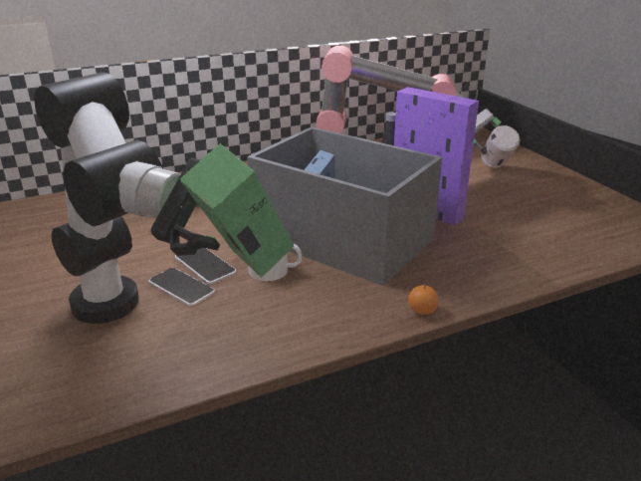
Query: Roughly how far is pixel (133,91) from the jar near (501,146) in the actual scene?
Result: 1.08m
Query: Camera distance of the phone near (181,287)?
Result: 1.31m
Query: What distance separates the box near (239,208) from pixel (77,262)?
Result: 0.52m
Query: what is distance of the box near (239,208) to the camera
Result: 0.77m
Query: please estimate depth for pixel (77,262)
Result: 1.14m
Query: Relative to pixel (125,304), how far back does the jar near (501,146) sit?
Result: 0.52m
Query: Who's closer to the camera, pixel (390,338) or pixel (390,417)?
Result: Pixel (390,338)
